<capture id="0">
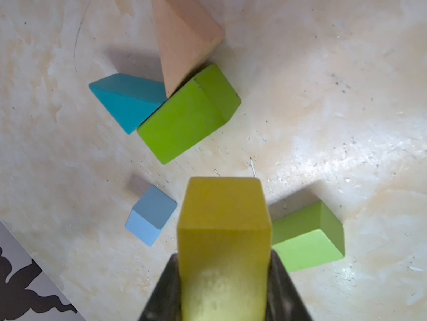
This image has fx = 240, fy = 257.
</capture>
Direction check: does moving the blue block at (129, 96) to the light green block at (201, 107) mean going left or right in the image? Right
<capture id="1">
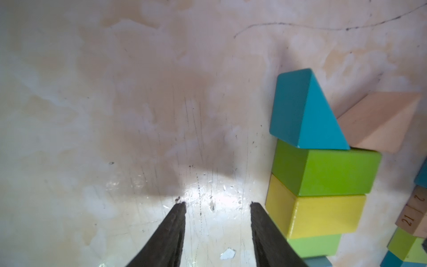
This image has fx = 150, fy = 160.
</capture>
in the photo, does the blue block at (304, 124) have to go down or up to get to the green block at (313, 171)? Down
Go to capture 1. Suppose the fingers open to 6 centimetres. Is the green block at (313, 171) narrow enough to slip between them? Yes
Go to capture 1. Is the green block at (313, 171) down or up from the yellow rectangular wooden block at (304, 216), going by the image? Up
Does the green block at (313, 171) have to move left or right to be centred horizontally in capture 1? Left
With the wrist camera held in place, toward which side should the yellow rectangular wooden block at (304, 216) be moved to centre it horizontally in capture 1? Left
